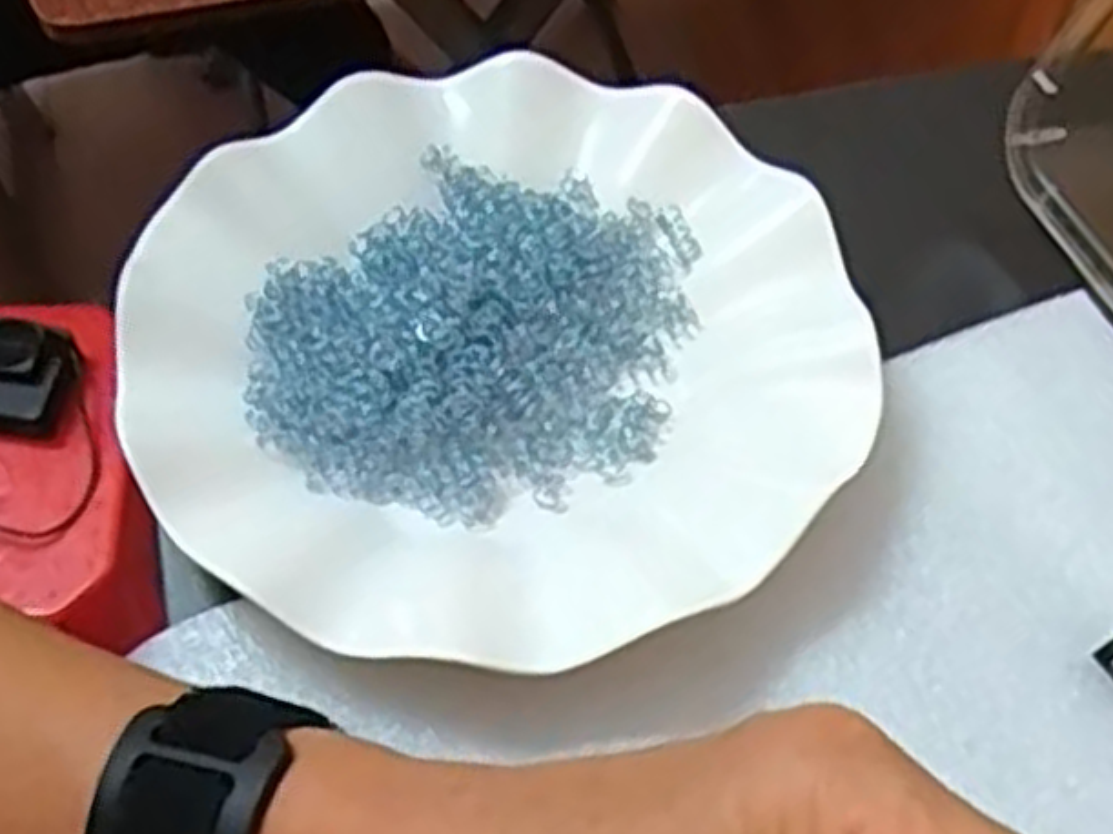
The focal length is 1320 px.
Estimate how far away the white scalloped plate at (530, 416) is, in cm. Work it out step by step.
Endpoints: (116, 364), (884, 364)
Real size ≈ 19.5 cm
Size in pixels = 884 - 116 = 768 px
Distance from the camera = focal length * real size / size in pixels = 1320 * 19.5 / 768 = 33.5 cm
